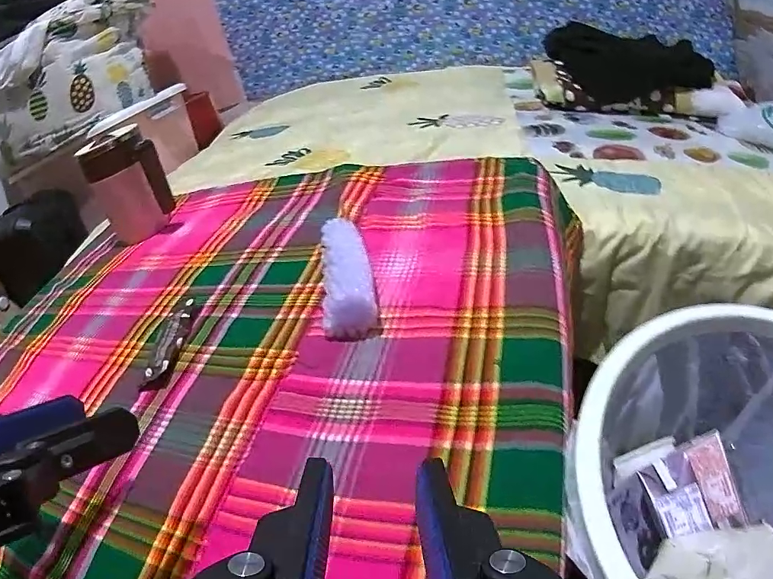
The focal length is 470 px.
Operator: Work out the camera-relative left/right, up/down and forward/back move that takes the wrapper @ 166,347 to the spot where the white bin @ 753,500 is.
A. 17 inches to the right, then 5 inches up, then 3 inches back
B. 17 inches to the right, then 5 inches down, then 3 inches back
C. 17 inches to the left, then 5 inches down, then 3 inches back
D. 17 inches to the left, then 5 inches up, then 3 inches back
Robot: B.
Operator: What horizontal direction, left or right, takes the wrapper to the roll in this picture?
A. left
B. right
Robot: B.
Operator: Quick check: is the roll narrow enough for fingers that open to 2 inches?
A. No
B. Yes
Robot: B.
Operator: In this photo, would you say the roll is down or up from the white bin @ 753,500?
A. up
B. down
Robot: A.
